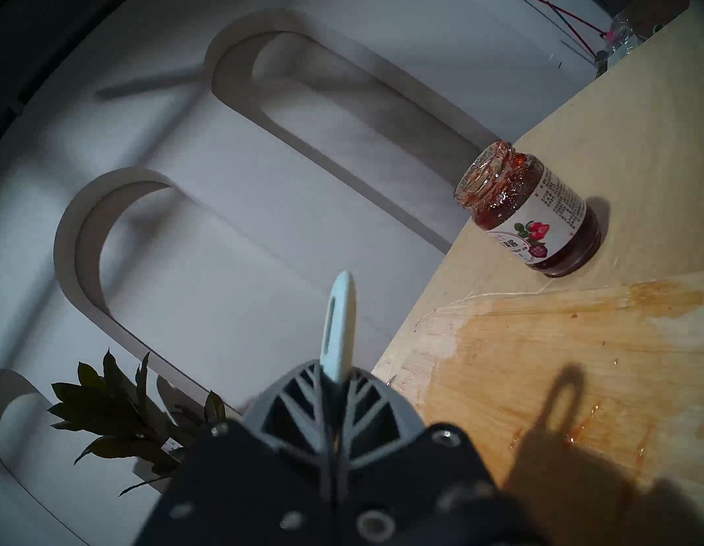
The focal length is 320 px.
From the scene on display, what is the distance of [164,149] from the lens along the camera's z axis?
152.6 centimetres

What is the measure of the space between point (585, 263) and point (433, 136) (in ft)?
6.551

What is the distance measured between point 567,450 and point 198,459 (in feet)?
0.426

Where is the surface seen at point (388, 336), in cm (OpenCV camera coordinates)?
(20.1, 34.3, 173.5)

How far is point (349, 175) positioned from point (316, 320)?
2.813 feet

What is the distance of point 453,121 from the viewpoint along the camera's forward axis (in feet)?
6.265

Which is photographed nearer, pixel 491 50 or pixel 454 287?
pixel 454 287

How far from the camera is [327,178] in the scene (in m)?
1.630

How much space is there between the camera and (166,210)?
5.492 feet

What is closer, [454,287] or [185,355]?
[454,287]

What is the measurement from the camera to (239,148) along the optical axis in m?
1.584

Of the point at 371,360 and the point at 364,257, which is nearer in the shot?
the point at 364,257

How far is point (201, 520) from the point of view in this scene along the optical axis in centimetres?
5.1

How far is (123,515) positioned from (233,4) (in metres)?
3.081

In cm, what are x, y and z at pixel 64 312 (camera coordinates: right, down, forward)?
(-142.1, 19.3, 134.3)

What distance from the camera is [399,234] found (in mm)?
1649

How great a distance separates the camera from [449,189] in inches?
76.19

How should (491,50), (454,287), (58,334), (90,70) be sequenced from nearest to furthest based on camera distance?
1. (454,287)
2. (58,334)
3. (90,70)
4. (491,50)

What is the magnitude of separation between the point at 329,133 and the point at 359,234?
70.7 cm

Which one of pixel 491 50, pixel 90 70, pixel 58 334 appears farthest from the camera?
pixel 491 50

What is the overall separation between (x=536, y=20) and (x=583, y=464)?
11.288ft

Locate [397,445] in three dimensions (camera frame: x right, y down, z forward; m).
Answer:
(0.011, 0.039, 0.070)

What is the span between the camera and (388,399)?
8.9 cm
